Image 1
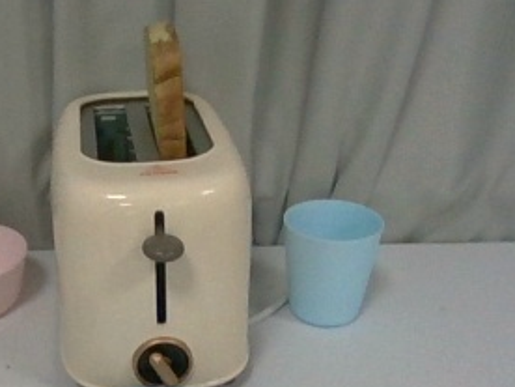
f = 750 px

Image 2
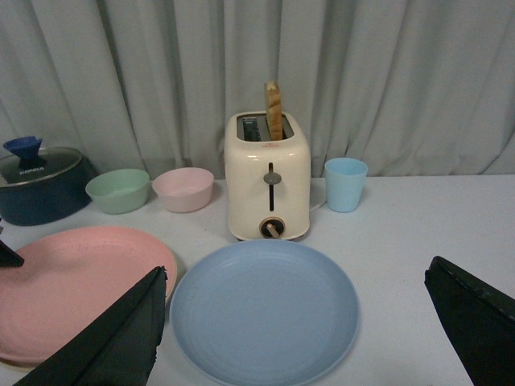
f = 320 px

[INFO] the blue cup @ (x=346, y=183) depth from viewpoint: 56.5 centimetres.
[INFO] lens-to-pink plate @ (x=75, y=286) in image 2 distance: 44.7 centimetres.
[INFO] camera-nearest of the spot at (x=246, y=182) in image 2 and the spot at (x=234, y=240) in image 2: The spot at (x=246, y=182) in image 2.
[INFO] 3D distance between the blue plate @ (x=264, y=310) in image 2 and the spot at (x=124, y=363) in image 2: 35.2 centimetres.
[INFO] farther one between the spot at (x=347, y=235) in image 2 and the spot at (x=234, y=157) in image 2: The spot at (x=347, y=235) in image 2.
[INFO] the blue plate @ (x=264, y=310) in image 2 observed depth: 40.8 centimetres.
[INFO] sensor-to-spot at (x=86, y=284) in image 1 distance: 45.9 centimetres.
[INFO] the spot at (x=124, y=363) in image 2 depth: 7.4 centimetres.
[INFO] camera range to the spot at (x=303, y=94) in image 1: 66.5 centimetres.
